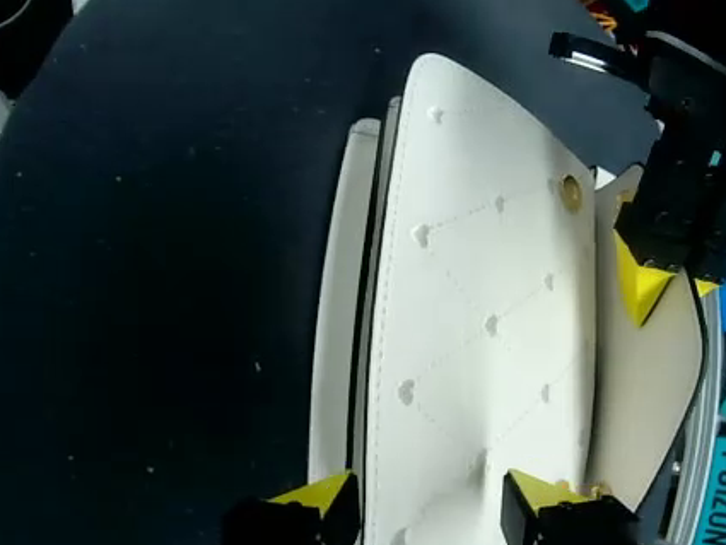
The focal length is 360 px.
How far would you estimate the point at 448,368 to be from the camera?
10.5 cm

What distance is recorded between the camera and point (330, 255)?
0.157 meters

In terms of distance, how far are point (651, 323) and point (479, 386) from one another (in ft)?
0.270

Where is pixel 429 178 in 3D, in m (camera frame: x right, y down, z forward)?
(0.020, -0.031, 0.113)

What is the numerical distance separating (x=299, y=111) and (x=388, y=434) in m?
0.148

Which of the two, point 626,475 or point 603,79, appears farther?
point 603,79

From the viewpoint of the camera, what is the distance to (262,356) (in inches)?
5.42

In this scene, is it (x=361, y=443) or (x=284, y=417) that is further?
(x=284, y=417)

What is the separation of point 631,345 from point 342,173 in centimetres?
15.5

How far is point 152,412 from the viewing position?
11.4cm

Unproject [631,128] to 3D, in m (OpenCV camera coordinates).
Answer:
(0.342, -0.217, 0.363)

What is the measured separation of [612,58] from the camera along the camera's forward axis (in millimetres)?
70

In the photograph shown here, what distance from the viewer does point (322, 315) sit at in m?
0.151

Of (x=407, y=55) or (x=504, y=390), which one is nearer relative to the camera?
(x=504, y=390)

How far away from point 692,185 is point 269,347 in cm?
17.1

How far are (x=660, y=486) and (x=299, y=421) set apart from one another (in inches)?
18.66

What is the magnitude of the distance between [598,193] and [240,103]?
0.193 meters

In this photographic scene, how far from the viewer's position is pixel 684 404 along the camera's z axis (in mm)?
83

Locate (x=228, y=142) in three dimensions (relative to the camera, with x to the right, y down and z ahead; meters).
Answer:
(-0.061, -0.059, 0.147)

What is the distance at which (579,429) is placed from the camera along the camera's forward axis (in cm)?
13.7

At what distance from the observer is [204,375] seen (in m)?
0.126

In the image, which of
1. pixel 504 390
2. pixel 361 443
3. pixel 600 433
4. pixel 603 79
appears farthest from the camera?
pixel 603 79

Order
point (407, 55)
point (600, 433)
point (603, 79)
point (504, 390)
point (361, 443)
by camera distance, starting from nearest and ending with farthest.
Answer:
point (361, 443) → point (504, 390) → point (600, 433) → point (407, 55) → point (603, 79)
